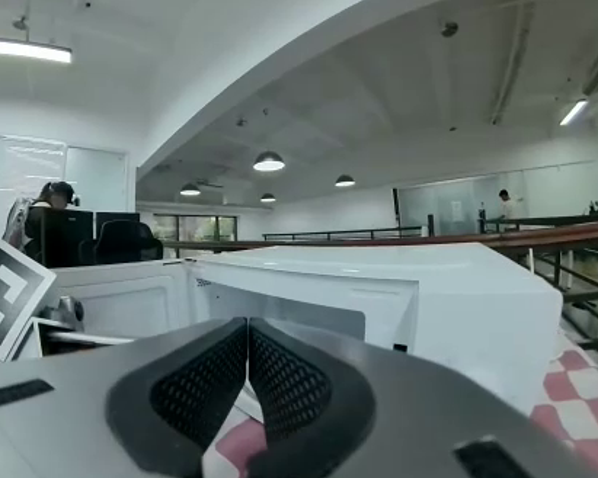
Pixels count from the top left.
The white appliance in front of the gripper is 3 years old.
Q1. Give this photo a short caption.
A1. Gripper facing an open microwave

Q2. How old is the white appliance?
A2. The white appliance is 3 years old.

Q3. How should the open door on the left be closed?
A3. Swing it gently on its hinge.

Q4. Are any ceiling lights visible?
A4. Yes, several are visible.

Q5. Camera distance of the microwave @ (x=397, y=291), in cm? Roughly is fine. Answer in a sentence.
A5. The camera is separated from the microwave @ (x=397, y=291) by 18 cm.

